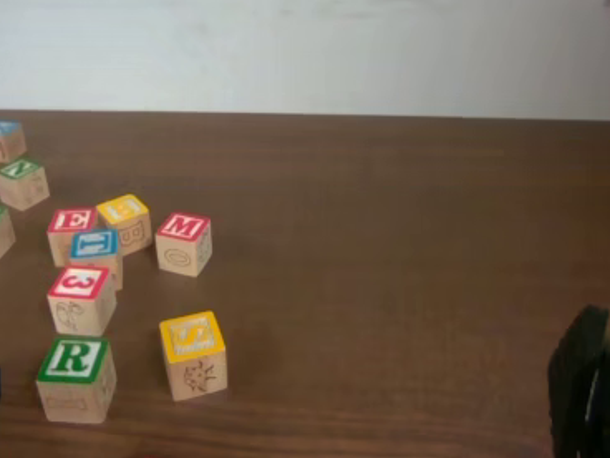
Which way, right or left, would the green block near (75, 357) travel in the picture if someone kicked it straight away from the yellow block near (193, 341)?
left

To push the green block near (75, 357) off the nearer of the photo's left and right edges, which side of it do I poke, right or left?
right

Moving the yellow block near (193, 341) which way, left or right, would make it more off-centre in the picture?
left

